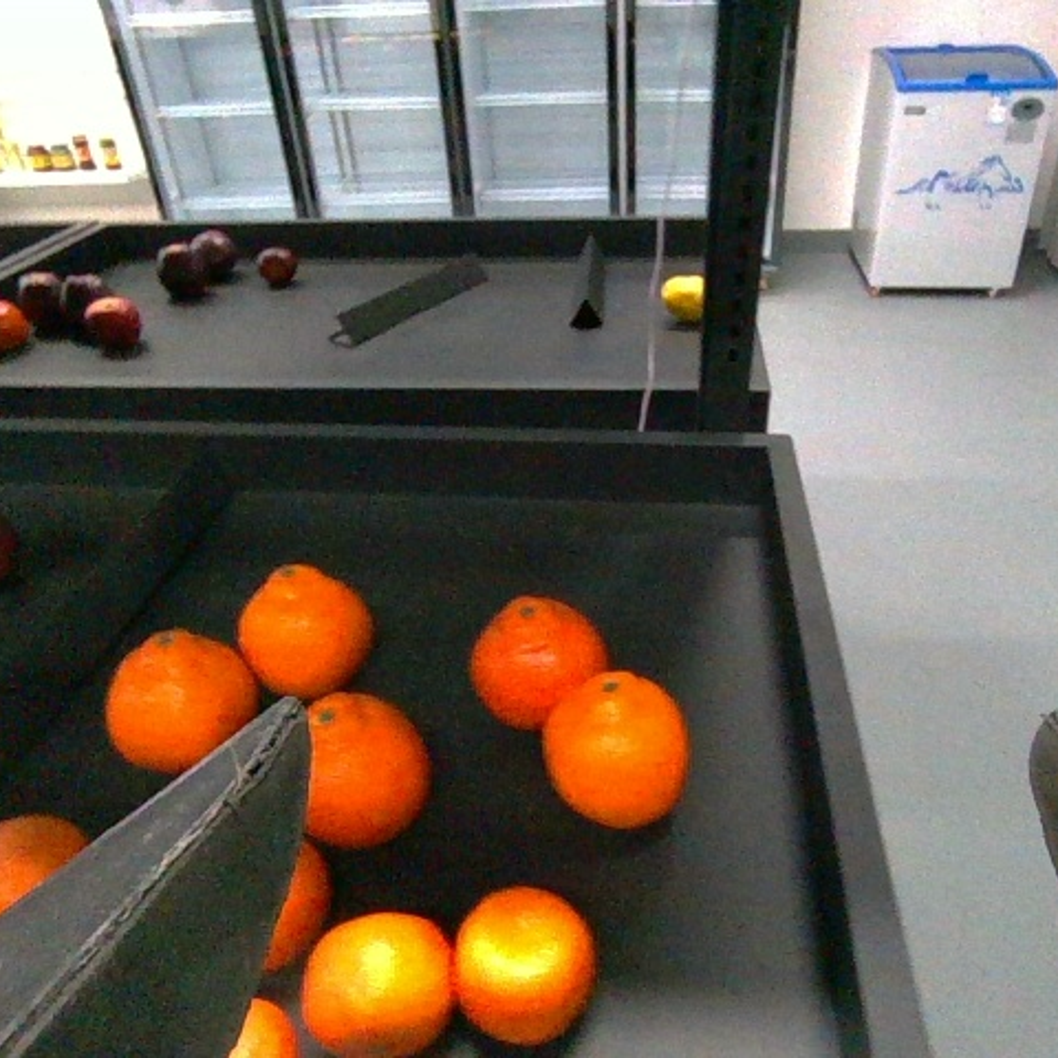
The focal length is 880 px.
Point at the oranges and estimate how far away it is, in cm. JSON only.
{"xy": [616, 746], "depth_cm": 53.1}
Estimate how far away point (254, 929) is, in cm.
8.6
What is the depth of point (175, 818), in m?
0.077
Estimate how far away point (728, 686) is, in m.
0.687
